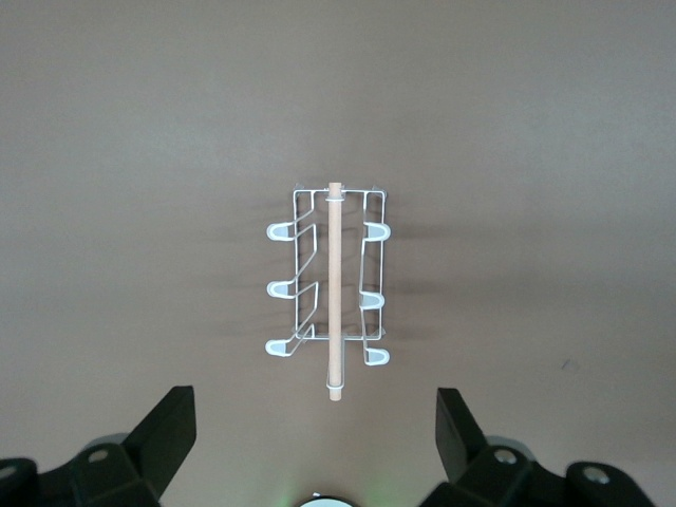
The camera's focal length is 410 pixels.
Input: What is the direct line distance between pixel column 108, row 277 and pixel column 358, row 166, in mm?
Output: about 426 millimetres
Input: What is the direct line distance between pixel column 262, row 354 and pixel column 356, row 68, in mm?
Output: about 454 millimetres
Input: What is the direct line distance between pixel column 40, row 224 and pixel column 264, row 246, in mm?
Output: about 349 millimetres
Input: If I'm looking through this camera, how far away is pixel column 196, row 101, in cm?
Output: about 58.5 centimetres
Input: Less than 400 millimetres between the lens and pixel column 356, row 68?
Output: no
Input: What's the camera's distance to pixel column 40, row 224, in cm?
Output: about 62.5 centimetres
